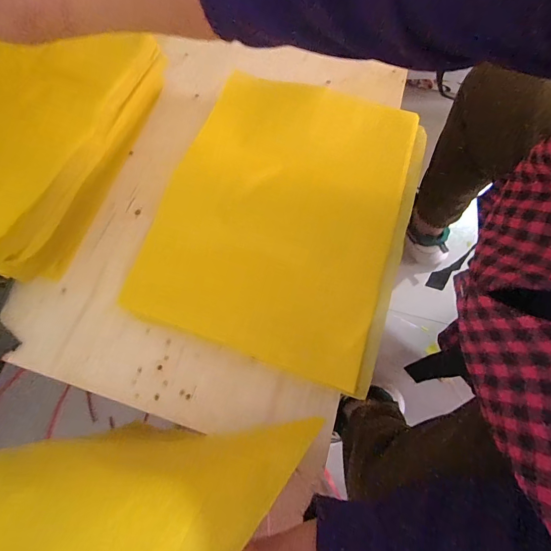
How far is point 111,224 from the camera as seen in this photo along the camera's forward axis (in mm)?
467

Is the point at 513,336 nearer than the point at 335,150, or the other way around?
the point at 513,336

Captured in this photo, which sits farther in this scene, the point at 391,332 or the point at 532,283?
the point at 391,332

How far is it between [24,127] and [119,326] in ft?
0.835

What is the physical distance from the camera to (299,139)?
42.6 cm

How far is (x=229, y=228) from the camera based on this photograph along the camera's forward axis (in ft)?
1.357

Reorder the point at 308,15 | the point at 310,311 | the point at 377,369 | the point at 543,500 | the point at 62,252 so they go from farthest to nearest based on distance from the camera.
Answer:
the point at 377,369, the point at 62,252, the point at 310,311, the point at 308,15, the point at 543,500

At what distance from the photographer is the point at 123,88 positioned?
0.446m

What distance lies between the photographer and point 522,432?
0.227 meters

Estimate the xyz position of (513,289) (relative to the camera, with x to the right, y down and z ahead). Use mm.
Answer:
(155, 8, 226)

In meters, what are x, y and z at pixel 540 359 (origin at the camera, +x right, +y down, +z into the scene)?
(0.160, 0.049, 0.214)

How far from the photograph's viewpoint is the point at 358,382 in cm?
35.9

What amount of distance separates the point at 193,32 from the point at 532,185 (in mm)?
307

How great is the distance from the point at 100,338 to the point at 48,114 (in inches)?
10.78

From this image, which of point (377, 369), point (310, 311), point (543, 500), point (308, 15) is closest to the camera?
point (543, 500)

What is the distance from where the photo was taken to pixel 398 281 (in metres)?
0.860

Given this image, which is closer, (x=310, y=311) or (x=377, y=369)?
(x=310, y=311)

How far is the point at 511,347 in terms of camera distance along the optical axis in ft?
0.761

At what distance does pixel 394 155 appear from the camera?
1.426 feet

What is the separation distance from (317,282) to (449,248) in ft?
1.688

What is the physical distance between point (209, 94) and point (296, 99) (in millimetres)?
167

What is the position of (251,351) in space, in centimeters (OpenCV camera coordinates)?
(-2.4, 7.3, 36.5)

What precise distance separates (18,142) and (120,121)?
12.5 centimetres
